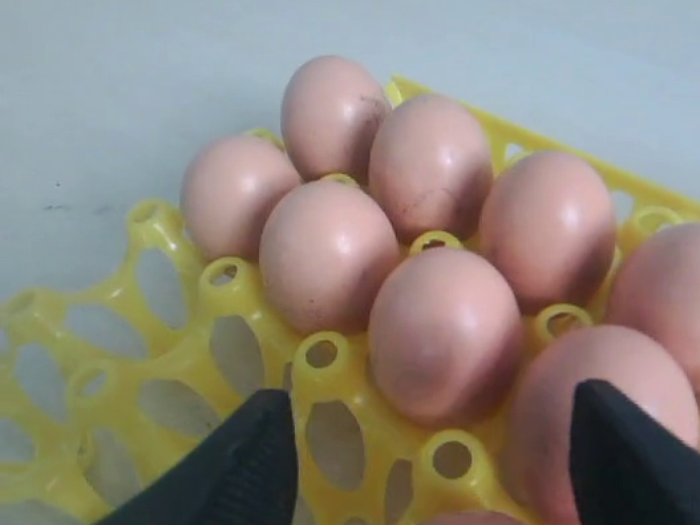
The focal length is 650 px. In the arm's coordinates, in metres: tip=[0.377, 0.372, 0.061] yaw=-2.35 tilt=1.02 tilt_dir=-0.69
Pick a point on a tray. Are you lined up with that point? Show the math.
Tray: pixel (334, 358)
Spot straight below the gripper: (451, 501)
Error right in the image ≈ -0.032 m
Error up in the image ≈ 0.040 m
Image right, in the arm's axes = (cos(yaw), sin(yaw)) = (cos(-2.35), sin(-2.35)) = (-0.703, -0.711)
Image up, in the arm's axes = (-sin(yaw), cos(yaw)) = (0.711, -0.703)
Move = error right × image right + error up × image up = -0.032 × (-0.703, -0.711) + 0.040 × (0.711, -0.703) = (0.051, -0.005) m
Goal = tip + move = (0.377, 0.372) + (0.051, -0.005) = (0.428, 0.367) m
Length of the move = √(0.051² + (-0.005)²) = 0.051 m
Lined up (within 0.02 m)? 0.051 ≥ 0.02, so no
